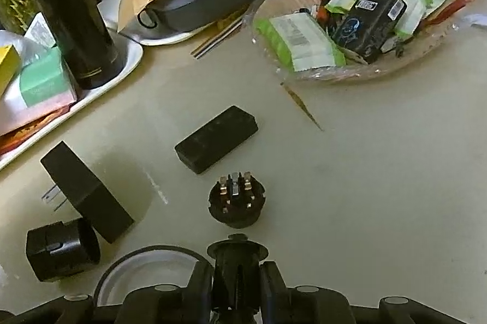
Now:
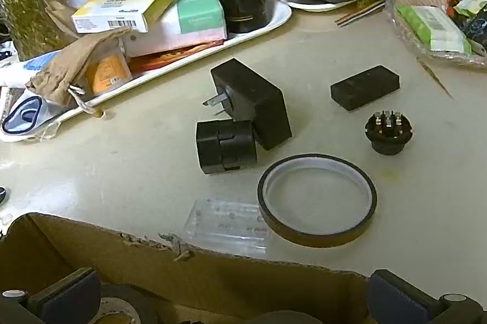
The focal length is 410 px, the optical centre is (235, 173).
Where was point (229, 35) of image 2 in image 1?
[79, 96]
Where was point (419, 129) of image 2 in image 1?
[279, 184]
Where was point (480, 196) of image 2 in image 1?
[358, 264]
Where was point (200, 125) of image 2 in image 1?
[30, 235]
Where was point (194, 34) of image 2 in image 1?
[40, 104]
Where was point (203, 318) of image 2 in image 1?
out of view
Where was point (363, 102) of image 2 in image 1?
[213, 160]
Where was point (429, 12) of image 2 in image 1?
[292, 23]
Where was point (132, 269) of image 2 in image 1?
out of view
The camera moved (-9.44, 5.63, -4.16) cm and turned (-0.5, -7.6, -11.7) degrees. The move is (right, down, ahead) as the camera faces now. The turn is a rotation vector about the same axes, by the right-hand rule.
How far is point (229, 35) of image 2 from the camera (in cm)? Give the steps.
Match in image 1: (79, 96)
Lens distortion: too large to triangulate
Estimated depth ≈ 53.8 cm
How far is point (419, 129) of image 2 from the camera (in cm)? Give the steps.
Match in image 1: (279, 184)
Lens distortion: too large to triangulate
Estimated depth ≈ 34.6 cm
